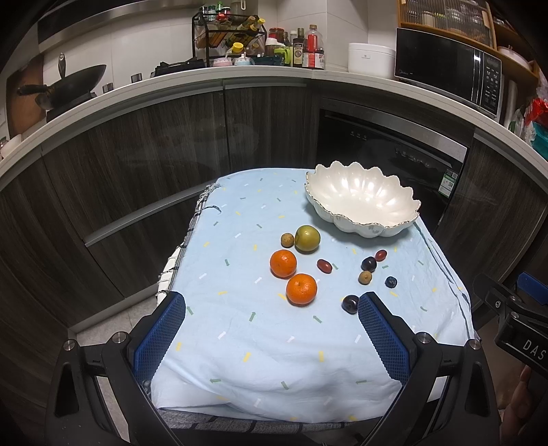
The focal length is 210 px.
If I'm looking through this camera, how far away is pixel 396,179? Roughly is fine.
Answer: about 48 cm
If I drew a straight line from pixel 227,314 to pixel 414,149, how long would it be? Roughly is fine.
Answer: about 67 cm
Find out if pixel 227,314 is farther than 55 cm from the camera
Reply YES or NO.
Answer: NO
How far is pixel 354,159 from me, looking through this camera? Roughly is fine.
Answer: about 72 cm
Let me know the depth of pixel 415,230. Roughly is fine.
Answer: about 42 cm
If you stretched a string from pixel 176,199 straight to pixel 354,159, how long would it be? Roughly is fine.
Answer: about 66 cm
Would you say pixel 414,149 lies more than 32 cm from where the camera is? Reply YES or NO.
Answer: YES
